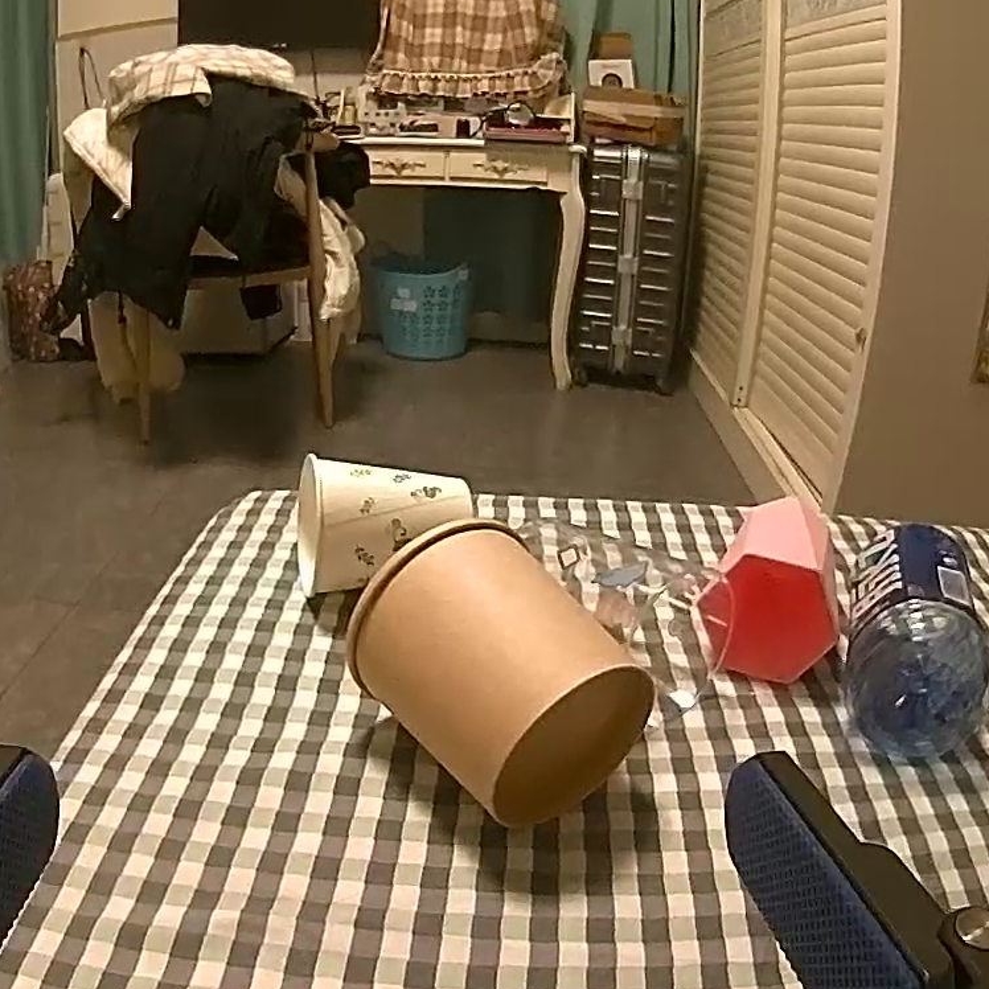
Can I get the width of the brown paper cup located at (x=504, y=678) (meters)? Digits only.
0.074

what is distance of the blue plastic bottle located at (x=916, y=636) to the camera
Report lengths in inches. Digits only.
11.2

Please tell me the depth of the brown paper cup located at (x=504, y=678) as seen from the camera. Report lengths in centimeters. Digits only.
25.9

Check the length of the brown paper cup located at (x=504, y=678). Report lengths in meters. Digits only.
0.116

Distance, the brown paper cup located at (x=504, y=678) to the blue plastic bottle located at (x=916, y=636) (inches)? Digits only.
7.2

